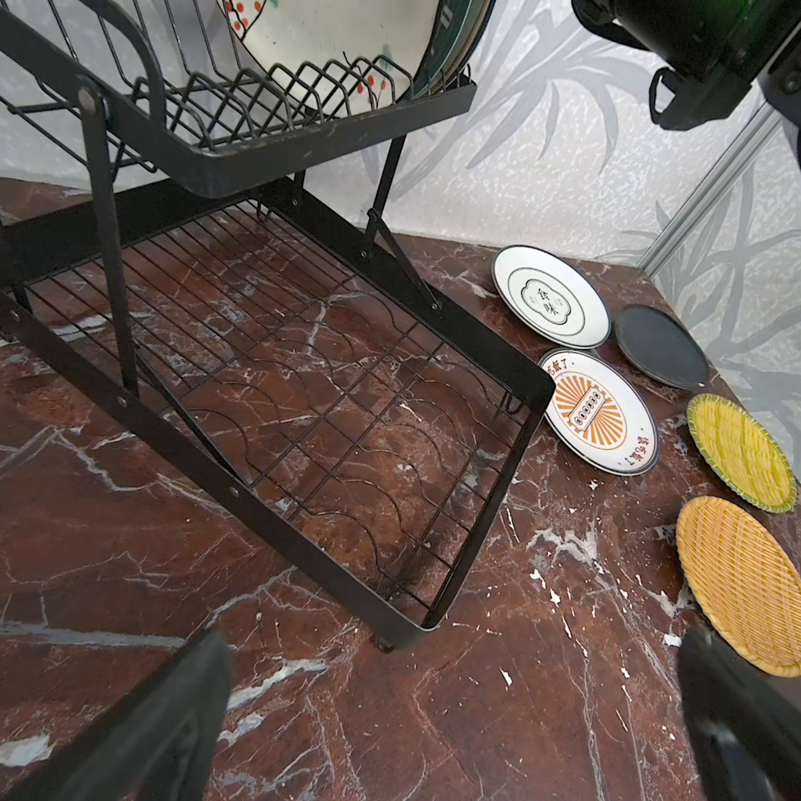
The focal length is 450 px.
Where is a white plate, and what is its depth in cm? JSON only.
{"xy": [597, 412], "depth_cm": 57.7}
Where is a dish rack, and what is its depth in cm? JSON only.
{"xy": [250, 326], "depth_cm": 44.6}
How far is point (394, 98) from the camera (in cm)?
29.2
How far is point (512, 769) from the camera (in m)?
0.318
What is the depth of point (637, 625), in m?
0.424
